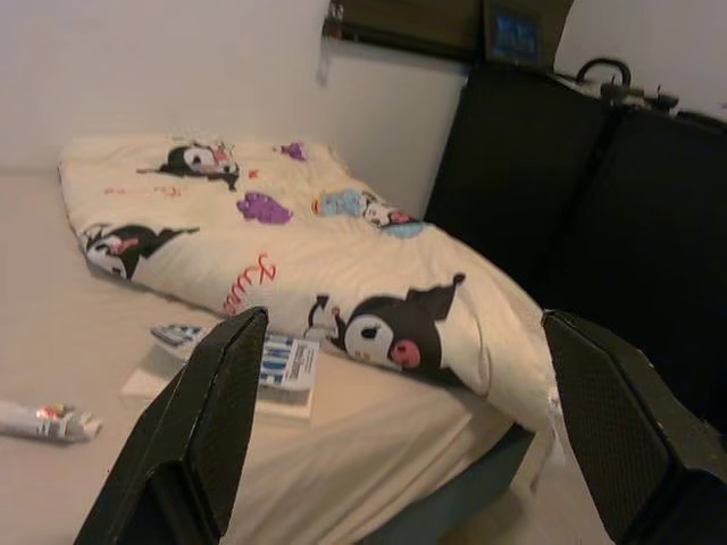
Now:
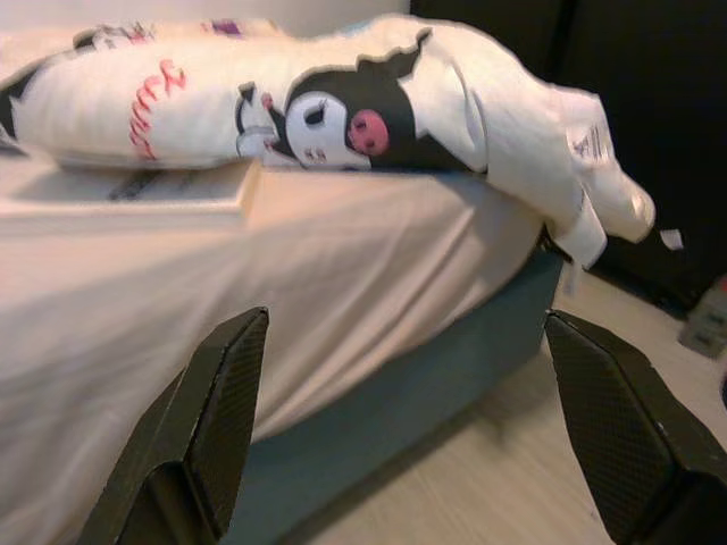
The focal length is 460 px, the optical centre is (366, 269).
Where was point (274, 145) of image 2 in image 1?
[332, 339]
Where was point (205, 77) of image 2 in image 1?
[291, 277]
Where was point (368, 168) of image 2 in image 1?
[399, 371]
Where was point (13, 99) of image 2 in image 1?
[141, 256]
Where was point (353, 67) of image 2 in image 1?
[403, 297]
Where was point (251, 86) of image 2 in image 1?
[326, 296]
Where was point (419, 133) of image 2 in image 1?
[443, 365]
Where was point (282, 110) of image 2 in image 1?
[345, 321]
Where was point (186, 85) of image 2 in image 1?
[276, 278]
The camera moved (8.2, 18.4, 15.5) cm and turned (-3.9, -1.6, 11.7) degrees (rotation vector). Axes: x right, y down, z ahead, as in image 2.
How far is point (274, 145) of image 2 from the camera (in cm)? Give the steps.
Match in image 1: (332, 339)
Lens distortion: small
Corrected for the turn = (332, 339) rotated by (3.9, 1.6, -11.7) degrees = (357, 311)
Disparity in y = 311 − 145 = 166 px
Pixels from centre = 311 − 269 = 42 px
Depth = (focal length × move down − pixels from centre × move ahead) ÷ disparity = (460 × 18.4 − 42 × 15.5) ÷ 166 = (8464 − 651) ÷ 166 = 7813 ÷ 166 = 47.1 cm
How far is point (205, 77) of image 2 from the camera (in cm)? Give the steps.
Match in image 1: (291, 277)
Lens distortion: small
Corrected for the turn = (291, 277) rotated by (3.9, 1.6, -11.7) degrees = (304, 260)
Disparity in y = 260 − 77 = 183 px
Pixels from centre = 260 − 269 = -9 px
Depth = (focal length × move down − pixels from centre × move ahead) ÷ disparity = (460 × 18.4 − (-9) × 15.5) ÷ 183 = (8464 − (-139.5)) ÷ 183 = 8603.5 ÷ 183 = 47.0 cm
